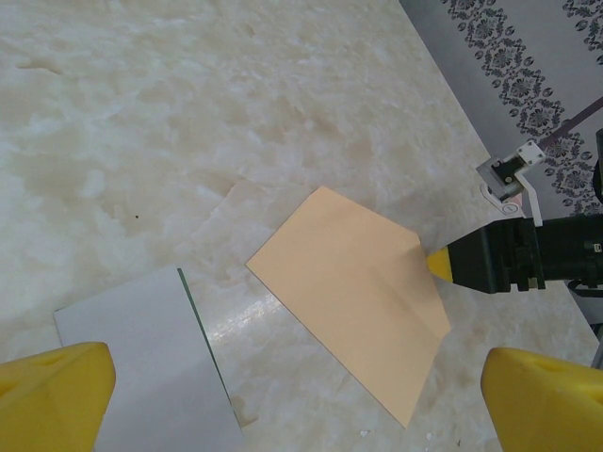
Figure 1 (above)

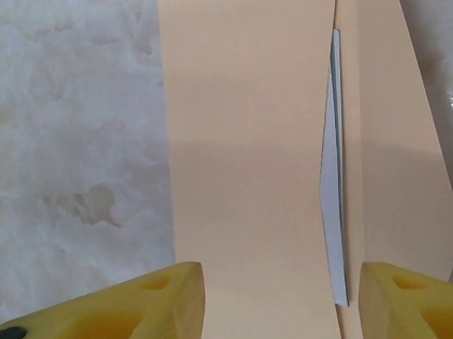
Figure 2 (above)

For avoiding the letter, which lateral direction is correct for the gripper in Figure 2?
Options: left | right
left
